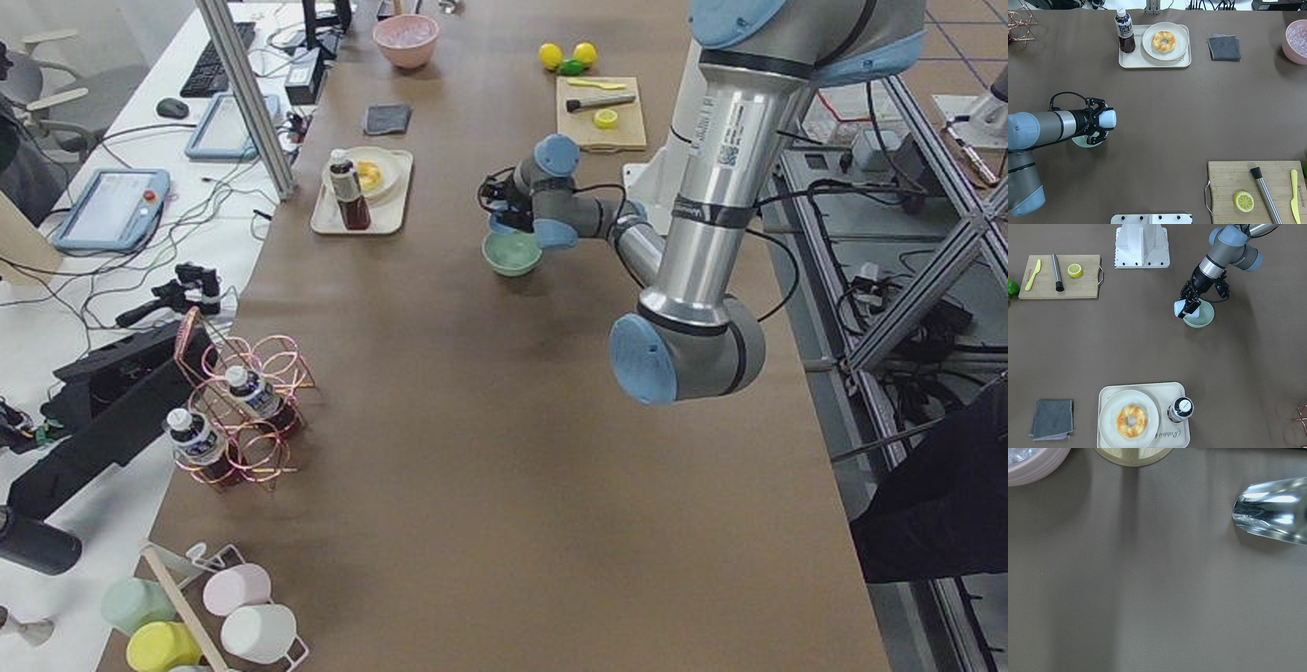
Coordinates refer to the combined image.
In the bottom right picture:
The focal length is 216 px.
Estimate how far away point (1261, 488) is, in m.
0.31
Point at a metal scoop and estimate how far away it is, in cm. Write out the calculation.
Pixel: (1274, 513)
Opposite edges: (1269, 481), (1269, 537)
Size in the image = 537 − 481 = 56 px
Real size ≈ 8.0 cm
Depth = focal length × real size / size in the image = 216 × 8.0 / 56 = 30.9 cm
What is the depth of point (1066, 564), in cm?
30.6
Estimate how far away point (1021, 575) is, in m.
0.30
